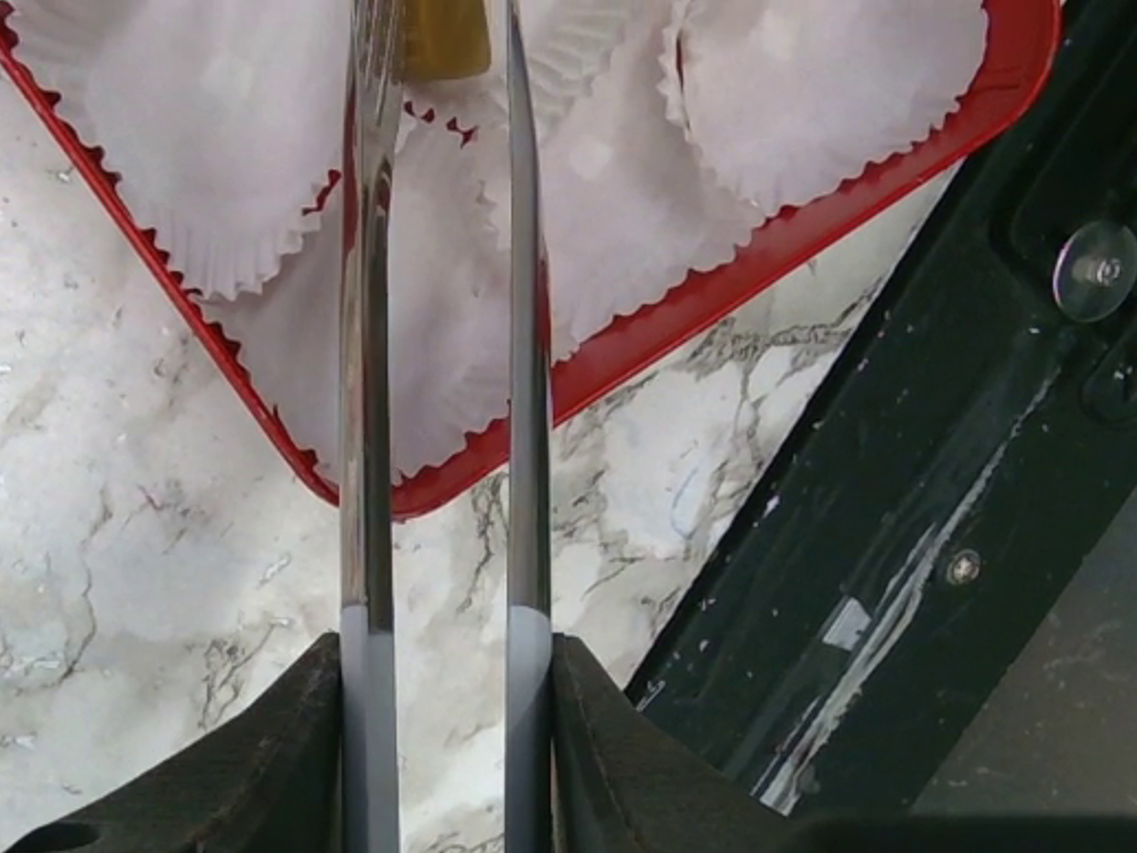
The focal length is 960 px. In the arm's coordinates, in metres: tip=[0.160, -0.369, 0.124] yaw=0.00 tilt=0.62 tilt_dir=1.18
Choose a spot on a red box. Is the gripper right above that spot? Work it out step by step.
Red box: pixel (809, 225)
Going straight down, the gripper lands at: (355, 484)
Gap right in the image ~ 0.096 m
Gap up in the image ~ 0.065 m
Image right, in the arm's axes = (cos(yaw), sin(yaw)) = (cos(0.00), sin(0.00)) = (1.000, 0.000)
Image up, in the arm's axes = (-sin(yaw), cos(yaw)) = (0.000, 1.000)
Move = gap right * image right + gap up * image up = 0.096 * (1.000, 0.000) + 0.065 * (0.000, 1.000) = (0.096, 0.065) m
Goal = tip + move = (0.160, -0.369) + (0.096, 0.065) = (0.256, -0.304) m
Distance to move = sqrt(0.096**2 + 0.065**2) = 0.116 m
Lined up (within 0.02 m)? 0.116 >= 0.02, so no
